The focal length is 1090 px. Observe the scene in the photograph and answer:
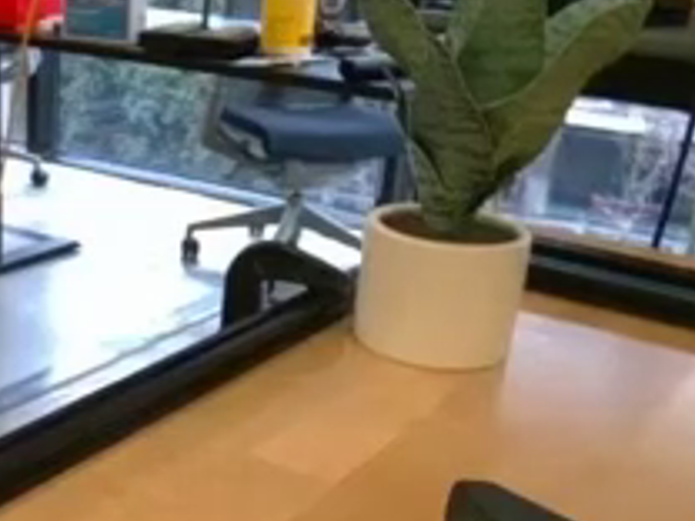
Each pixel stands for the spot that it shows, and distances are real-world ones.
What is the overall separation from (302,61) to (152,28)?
0.398 meters

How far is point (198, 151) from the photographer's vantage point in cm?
352.5

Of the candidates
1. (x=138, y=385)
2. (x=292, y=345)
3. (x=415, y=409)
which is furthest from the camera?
(x=292, y=345)

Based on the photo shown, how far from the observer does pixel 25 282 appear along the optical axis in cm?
286.7

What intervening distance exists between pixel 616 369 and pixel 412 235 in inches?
5.71

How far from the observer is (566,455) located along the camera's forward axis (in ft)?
1.888

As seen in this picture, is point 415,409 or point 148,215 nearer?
point 415,409

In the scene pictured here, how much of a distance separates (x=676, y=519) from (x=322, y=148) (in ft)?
7.847

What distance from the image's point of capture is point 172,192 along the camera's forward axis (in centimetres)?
363.1

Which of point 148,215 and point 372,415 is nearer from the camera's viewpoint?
point 372,415

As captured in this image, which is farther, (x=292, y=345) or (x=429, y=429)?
(x=292, y=345)

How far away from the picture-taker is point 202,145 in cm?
326.8

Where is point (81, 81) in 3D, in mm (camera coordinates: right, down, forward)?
(-885, -598, 3555)

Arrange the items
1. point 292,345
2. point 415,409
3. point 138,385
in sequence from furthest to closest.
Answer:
point 292,345 → point 415,409 → point 138,385

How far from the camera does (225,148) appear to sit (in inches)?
121.38

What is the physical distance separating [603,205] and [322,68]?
3.392 ft

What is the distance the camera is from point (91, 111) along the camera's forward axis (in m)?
3.572

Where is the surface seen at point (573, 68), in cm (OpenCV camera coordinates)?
(11.6, -10.3, 63.9)

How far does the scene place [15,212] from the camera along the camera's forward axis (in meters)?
3.363

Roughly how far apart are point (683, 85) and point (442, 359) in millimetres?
533

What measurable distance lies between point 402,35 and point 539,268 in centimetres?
26.9

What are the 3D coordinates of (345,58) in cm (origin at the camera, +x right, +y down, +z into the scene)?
(-1.6, -38.3, 215.1)

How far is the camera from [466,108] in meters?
0.630
